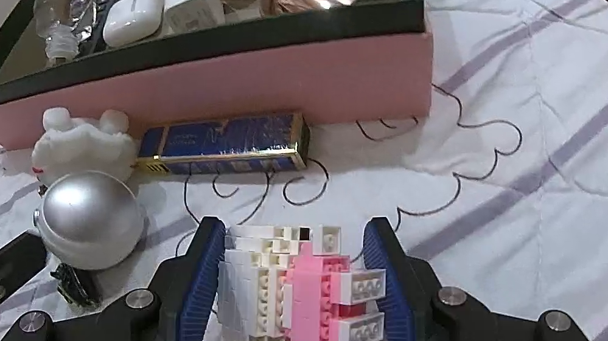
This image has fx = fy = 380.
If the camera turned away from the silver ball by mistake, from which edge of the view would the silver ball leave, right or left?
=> Left.
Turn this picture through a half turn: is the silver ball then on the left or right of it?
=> Right.
